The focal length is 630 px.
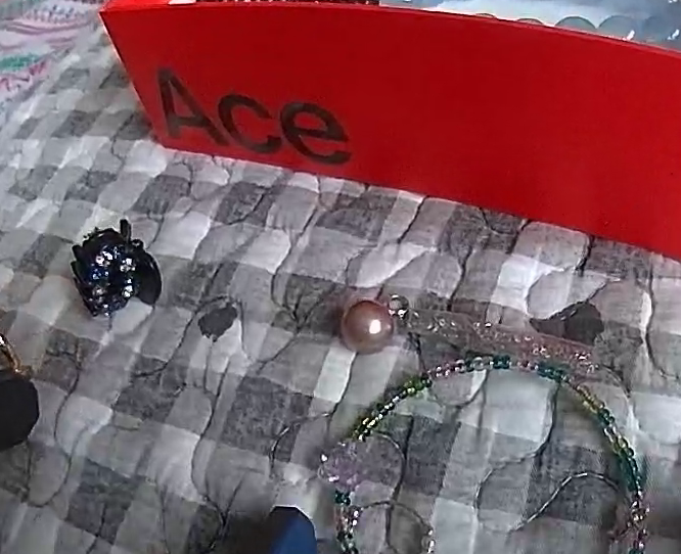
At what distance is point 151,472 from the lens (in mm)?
136

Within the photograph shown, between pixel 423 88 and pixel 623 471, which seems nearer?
pixel 623 471

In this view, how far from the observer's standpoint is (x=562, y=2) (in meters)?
0.151

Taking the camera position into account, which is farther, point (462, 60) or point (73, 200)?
point (73, 200)

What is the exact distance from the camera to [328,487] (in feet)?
0.407

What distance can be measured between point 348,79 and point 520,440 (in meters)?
0.092

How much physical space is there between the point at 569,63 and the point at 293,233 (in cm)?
8.7

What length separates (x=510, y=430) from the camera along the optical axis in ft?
0.400

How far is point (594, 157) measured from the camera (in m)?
0.128

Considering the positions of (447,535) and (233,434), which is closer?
(447,535)

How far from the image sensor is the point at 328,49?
0.142 metres

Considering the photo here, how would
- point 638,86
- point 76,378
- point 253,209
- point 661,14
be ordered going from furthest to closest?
point 253,209, point 76,378, point 661,14, point 638,86

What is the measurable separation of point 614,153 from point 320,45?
0.236 ft

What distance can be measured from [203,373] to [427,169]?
0.076 m

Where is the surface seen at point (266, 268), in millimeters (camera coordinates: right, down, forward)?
(-20, -2, 166)

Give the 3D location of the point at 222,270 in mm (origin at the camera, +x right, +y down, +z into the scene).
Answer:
(-32, -2, 169)

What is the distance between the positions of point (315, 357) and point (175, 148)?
10.4 cm

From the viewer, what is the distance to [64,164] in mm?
221

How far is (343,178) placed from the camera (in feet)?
0.593

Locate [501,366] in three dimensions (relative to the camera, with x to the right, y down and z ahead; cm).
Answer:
(3.4, 1.9, 13.1)

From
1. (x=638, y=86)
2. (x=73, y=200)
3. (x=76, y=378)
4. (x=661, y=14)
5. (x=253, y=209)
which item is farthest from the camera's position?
(x=73, y=200)

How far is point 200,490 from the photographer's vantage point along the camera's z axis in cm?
13.0

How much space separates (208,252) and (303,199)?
0.100ft
